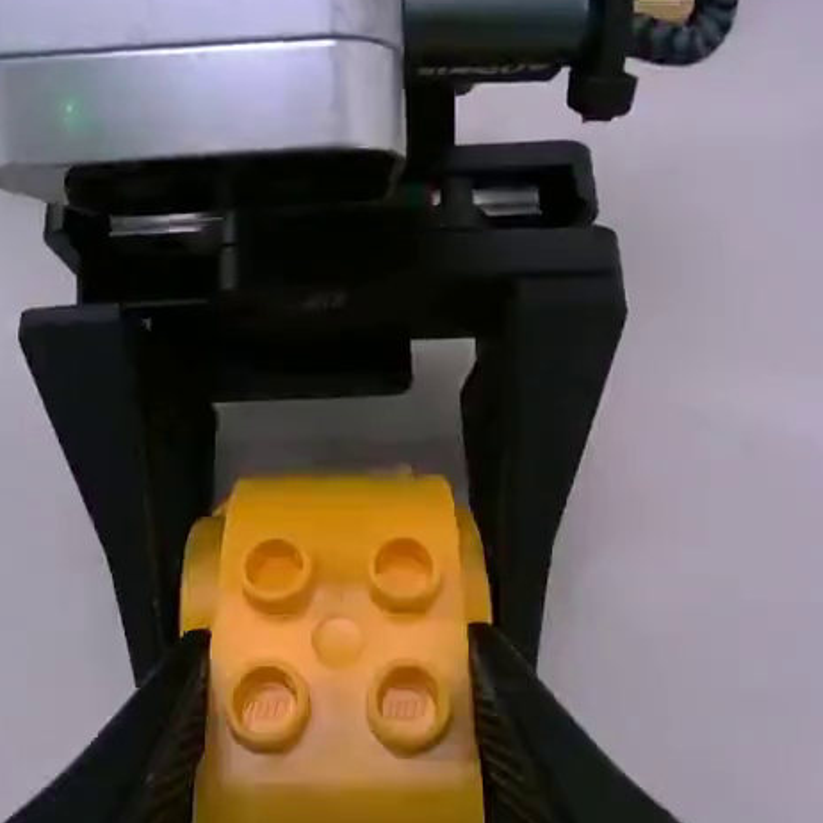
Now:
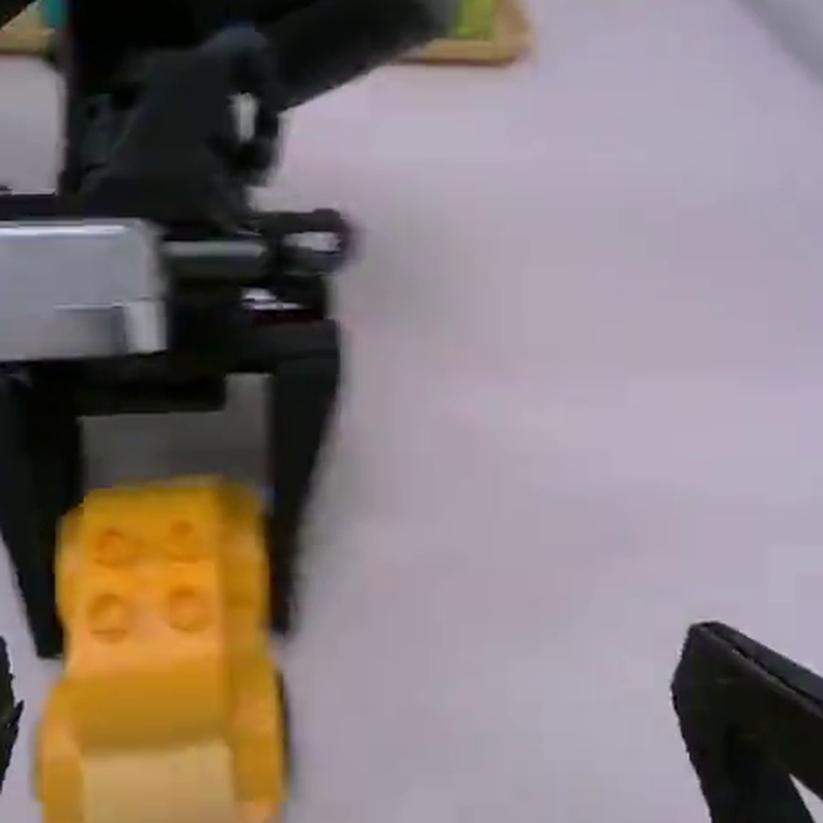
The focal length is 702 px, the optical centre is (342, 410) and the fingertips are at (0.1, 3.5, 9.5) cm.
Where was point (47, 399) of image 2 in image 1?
[174, 358]
